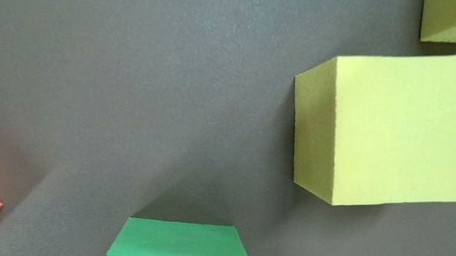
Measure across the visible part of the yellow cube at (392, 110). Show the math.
Actual size ≈ 5.8 cm
Opposite edges: (391, 57), (394, 201)
Size in the image = sqrt((394 - 391)^2 + (201 - 57)^2) = 144 px
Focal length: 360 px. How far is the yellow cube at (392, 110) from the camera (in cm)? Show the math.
Distance = focal length * actual size / size in the image = 360 * 5.8 / 144 = 14.5 cm
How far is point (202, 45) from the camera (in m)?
0.194
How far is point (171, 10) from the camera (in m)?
0.191
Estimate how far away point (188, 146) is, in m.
0.201
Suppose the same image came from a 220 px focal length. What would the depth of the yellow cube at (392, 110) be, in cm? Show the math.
Distance = focal length * actual size / size in the image = 220 * 5.8 / 144 = 8.9 cm
